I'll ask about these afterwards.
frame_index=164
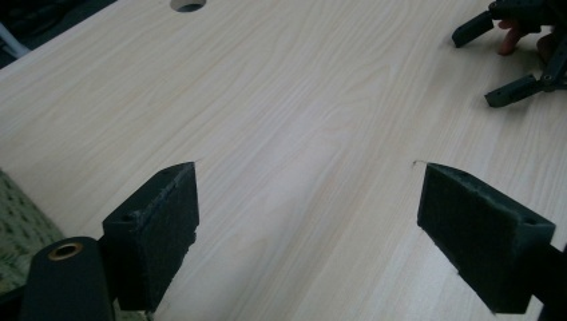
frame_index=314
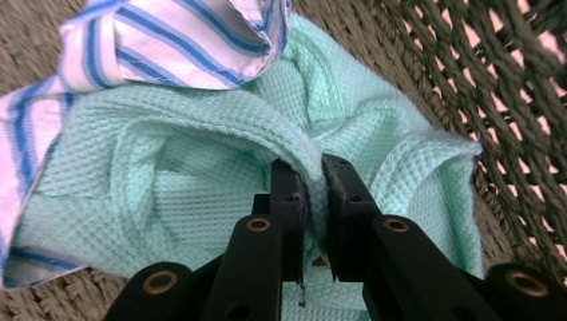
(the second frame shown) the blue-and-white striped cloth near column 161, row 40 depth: 9.0 cm
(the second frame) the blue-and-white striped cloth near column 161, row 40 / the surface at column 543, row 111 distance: 13.0 cm
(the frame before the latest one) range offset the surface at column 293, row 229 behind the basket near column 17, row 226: 6.0 cm
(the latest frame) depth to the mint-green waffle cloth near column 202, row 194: 9.9 cm
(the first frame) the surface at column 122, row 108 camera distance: 30.1 cm
